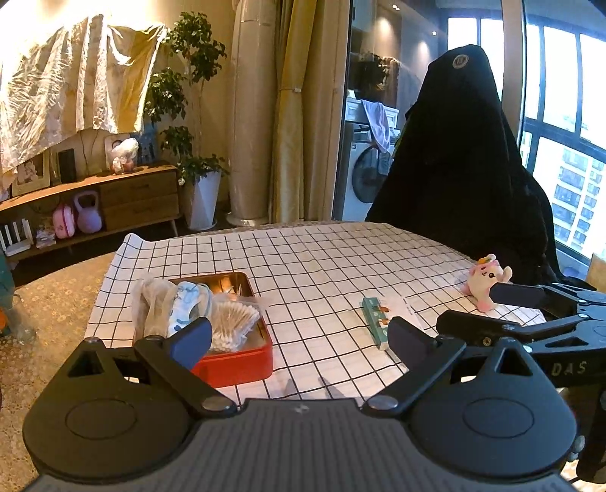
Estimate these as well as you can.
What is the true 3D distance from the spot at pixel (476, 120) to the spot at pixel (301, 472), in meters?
1.058 m

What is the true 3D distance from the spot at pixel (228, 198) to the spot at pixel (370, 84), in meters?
1.649 m

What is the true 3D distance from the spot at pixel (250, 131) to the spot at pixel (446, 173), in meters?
1.328 m

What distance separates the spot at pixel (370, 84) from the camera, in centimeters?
224.6 cm

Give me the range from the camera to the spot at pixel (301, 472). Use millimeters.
39 mm

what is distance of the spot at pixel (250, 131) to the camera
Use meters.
1.749 m

